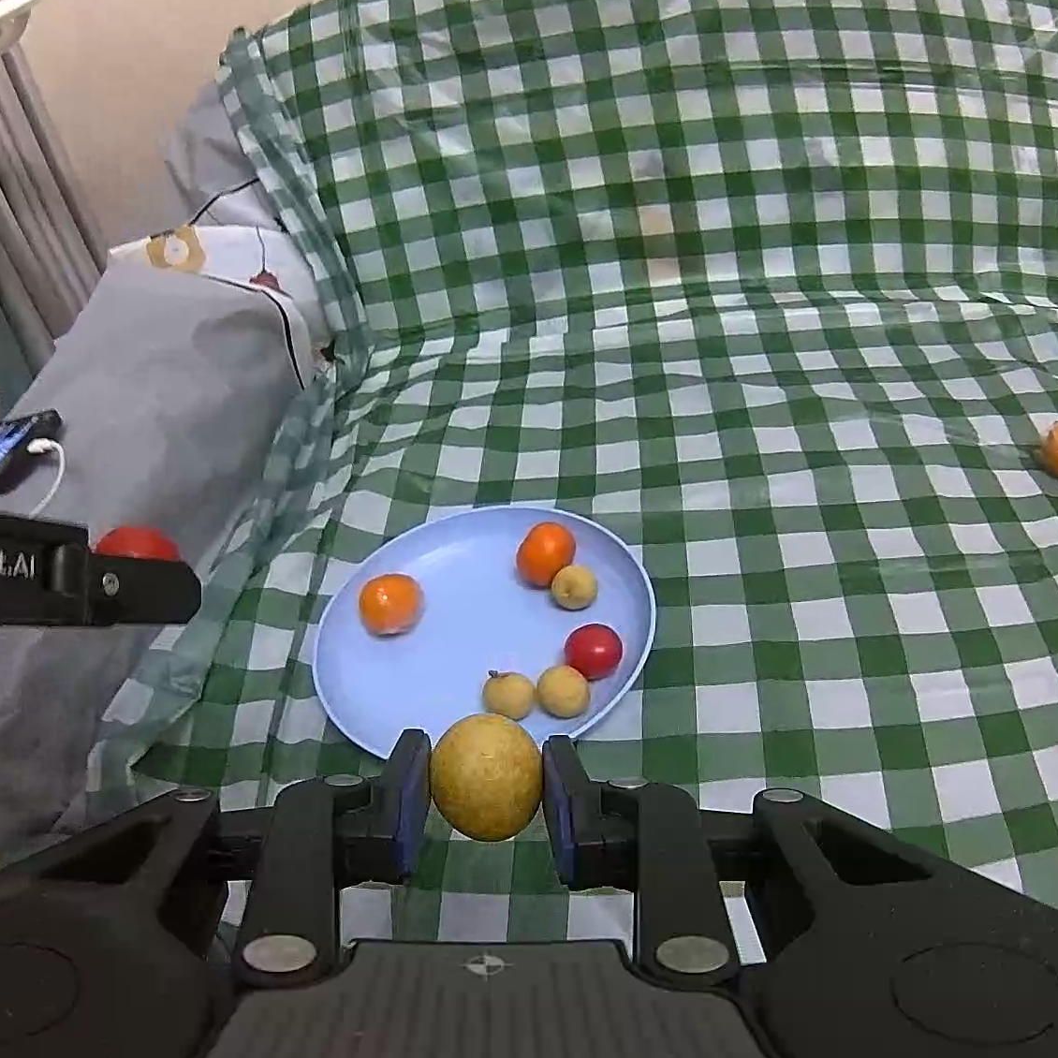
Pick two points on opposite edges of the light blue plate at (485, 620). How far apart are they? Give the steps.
Actual span ≈ 19.7 cm
Opposite edges: (316, 644), (655, 611)
Span in the image = √((655 - 316)² + (644 - 611)²) = 341 px
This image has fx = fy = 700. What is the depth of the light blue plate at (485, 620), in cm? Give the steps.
Depth = focal length × actual span / span in the image = 700 × 19.7 / 341 = 40.4 cm
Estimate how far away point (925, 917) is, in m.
0.055
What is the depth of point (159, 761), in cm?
38.5
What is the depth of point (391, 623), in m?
0.416
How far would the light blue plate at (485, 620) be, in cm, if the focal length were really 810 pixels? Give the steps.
Depth = focal length × actual span / span in the image = 810 × 19.7 / 341 = 46.8 cm
